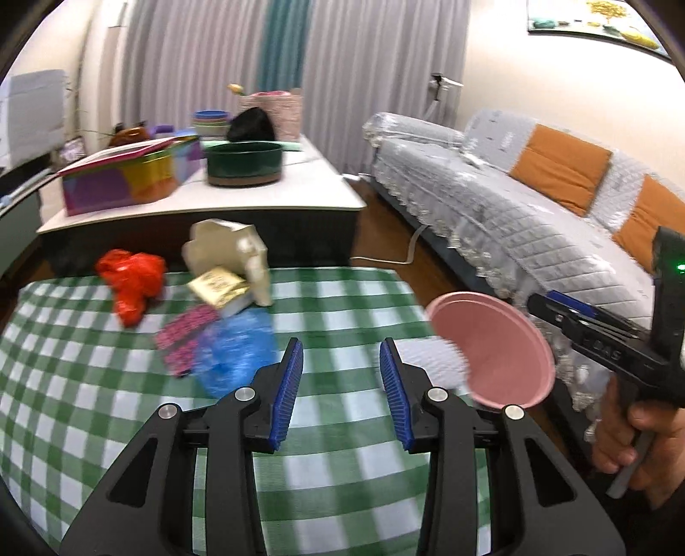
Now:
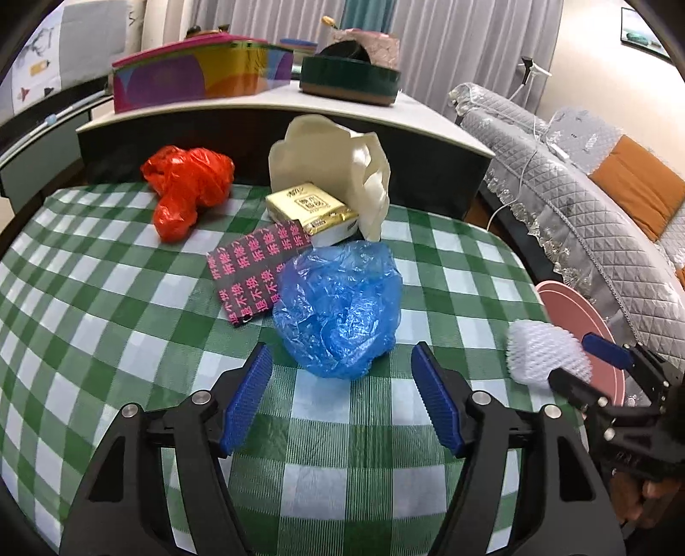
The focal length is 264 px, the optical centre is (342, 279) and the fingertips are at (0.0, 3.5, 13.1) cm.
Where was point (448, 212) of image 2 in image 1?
[335, 261]
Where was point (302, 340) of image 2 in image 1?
[215, 382]
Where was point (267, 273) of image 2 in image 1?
[194, 341]
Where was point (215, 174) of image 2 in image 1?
[151, 273]
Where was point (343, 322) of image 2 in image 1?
[236, 367]
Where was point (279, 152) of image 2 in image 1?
[191, 249]
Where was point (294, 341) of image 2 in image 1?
[210, 383]
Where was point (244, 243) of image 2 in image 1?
[175, 324]
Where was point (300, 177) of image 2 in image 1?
[212, 262]
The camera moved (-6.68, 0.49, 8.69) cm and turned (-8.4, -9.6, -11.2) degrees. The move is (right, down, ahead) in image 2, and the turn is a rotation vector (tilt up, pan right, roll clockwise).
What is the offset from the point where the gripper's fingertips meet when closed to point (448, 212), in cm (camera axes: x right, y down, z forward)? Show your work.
In image 1: (335, 261)
Lens distortion: too large to triangulate
Depth ≈ 30.4 cm
Right of the camera ≈ 13.2 cm
Down from the camera ≈ -8.3 cm
From the fingertips = (right, down, depth) - fingertips = (13.2, -8.3, 30.4) - (0.0, 3.5, 13.1) = (13.2, -11.8, 17.3) cm
Would closing now pinch that exact spot? no
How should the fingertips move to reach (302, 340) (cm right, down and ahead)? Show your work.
In image 1: (215, 382)
Lens distortion: too large to triangulate
Depth ≈ 12.8 cm
Right of the camera ≈ -2.0 cm
Down from the camera ≈ 3.1 cm
From the fingertips = (right, down, depth) - fingertips = (-2.0, 3.1, 12.8) - (0.0, 3.5, 13.1) = (-2.0, -0.4, -0.3) cm
Would closing now pinch that exact spot? yes
